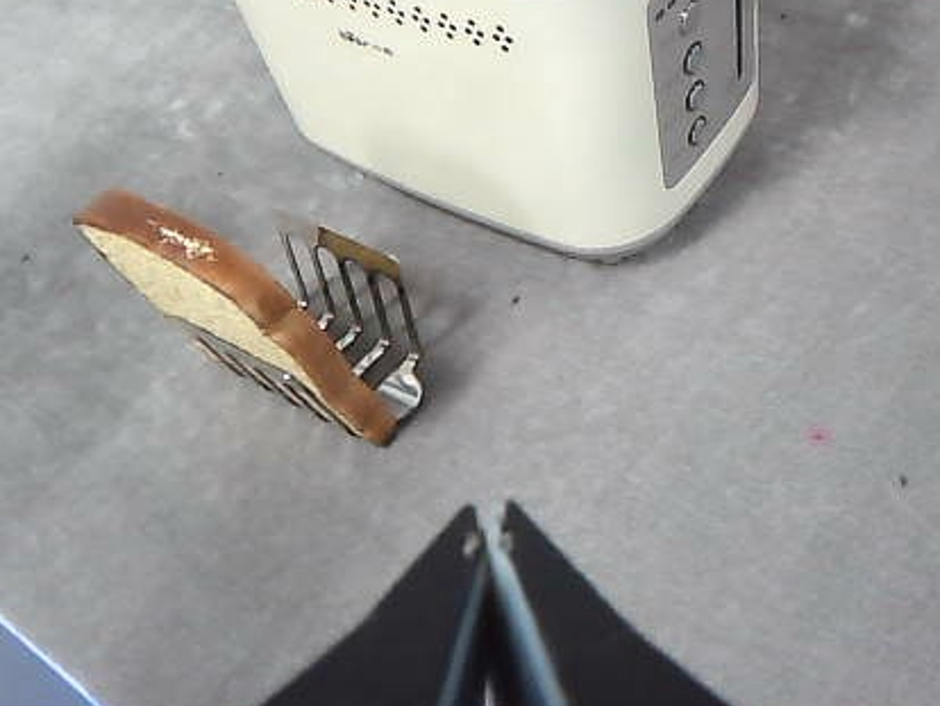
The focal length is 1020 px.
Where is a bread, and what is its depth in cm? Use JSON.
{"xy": [182, 266], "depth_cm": 34.3}
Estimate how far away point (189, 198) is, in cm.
60.7
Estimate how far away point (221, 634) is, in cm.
43.7
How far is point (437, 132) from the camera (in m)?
0.474
